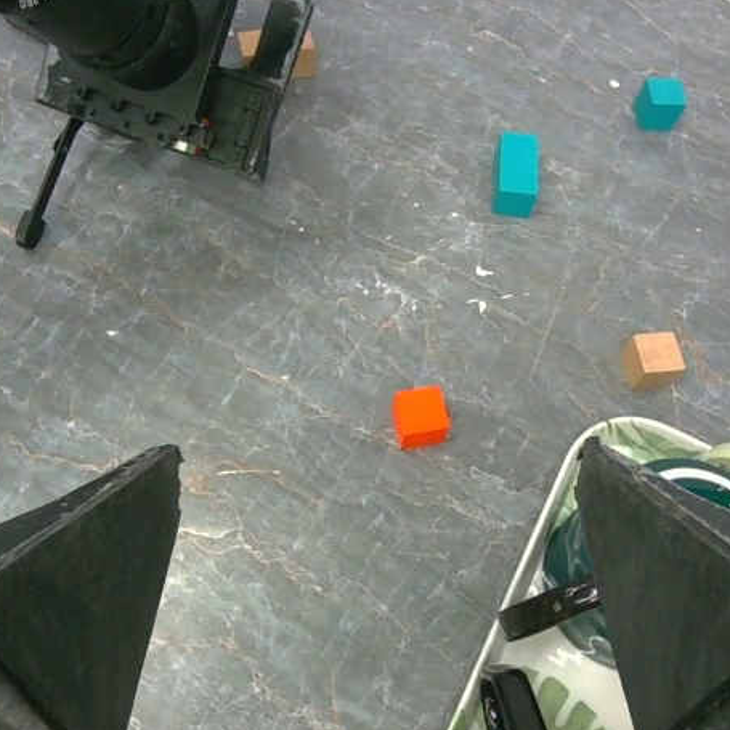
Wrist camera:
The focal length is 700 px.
> Relative to the wooden block seen at [655, 363], how far left/right, up/down and forward/back is the orange cube seen at [419, 403], using the camera's directions? Report lengths in mm.
135 millimetres left, 22 millimetres down and 19 millimetres back
> Is a gripper opening of 13 millimetres wide enough to fit around the orange cube seen at [419, 403]?
No
> is a 61 millimetres opening between the fingers too small for the wooden block seen at [655, 363]?
No
